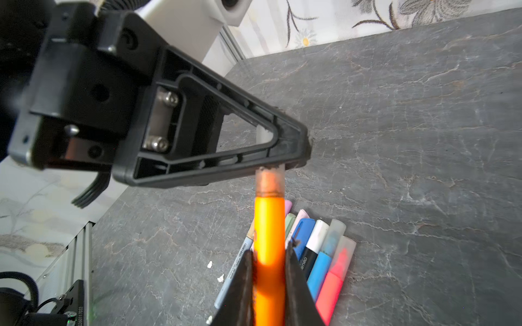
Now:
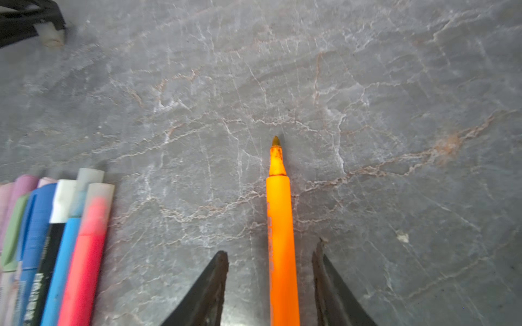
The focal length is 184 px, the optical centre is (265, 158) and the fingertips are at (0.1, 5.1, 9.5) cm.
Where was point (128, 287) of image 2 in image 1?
out of view
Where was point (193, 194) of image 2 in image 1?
[448, 304]
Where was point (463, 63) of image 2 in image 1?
out of view
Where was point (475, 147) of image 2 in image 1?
out of view
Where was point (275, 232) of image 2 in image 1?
out of view
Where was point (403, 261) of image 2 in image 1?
out of view
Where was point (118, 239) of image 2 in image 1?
[352, 292]
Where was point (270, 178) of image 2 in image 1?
out of view
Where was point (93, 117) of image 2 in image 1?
[338, 179]
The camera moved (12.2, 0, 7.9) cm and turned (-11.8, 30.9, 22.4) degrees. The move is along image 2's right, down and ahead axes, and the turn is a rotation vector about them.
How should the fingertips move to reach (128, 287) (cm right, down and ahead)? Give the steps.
Same point in image 1: out of view, so can't triangulate
Depth by eye ≈ 13.1 cm
Right of the camera ≈ -9.7 cm
Down from the camera ≈ 8.6 cm
Offset = (right, down, depth) - fingertips = (-9.7, 8.6, 13.1) - (0.1, 5.1, 9.5) = (-9.8, 3.5, 3.6) cm
Between the fingers? no
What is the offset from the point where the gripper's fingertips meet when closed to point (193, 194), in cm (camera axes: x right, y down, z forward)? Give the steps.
Same point in image 1: (448, 304)
Lens distortion: small
With the camera's turn undone = (448, 304) rotated by (11.8, -30.9, -22.4) degrees = (324, 184)
Shift in x = 324 - 193 = 131 px
Pixels from centre = 324 - 265 = 59 px
Depth = (focal length · move right - pixels from centre · move ahead) / shift = (184 · 12.2 - 59 · 7.9) / 131 = (2244.8 - 466.1) / 131 = 1778.7 / 131 = 13.6 cm
Right of the camera ≈ -5.2 cm
Down from the camera ≈ 2.4 cm
Offset = (right, down, depth) - fingertips = (-5.2, 2.4, 13.6) - (0.1, 5.1, 9.5) = (-5.3, -2.7, 4.1) cm
Between the fingers? no
